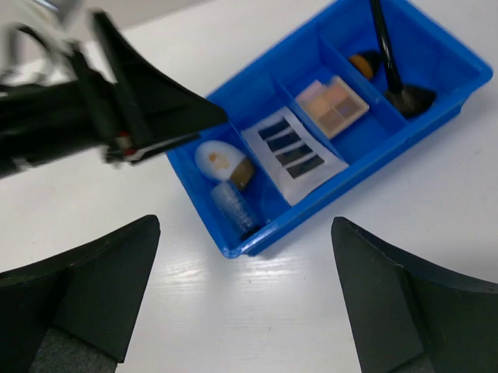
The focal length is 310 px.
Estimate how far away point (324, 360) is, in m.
0.36
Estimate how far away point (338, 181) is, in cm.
32.5
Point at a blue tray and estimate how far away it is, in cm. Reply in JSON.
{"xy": [433, 61], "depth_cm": 36.7}
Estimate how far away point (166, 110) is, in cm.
23.7
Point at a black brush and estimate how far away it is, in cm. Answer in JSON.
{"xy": [412, 100], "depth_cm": 39.3}
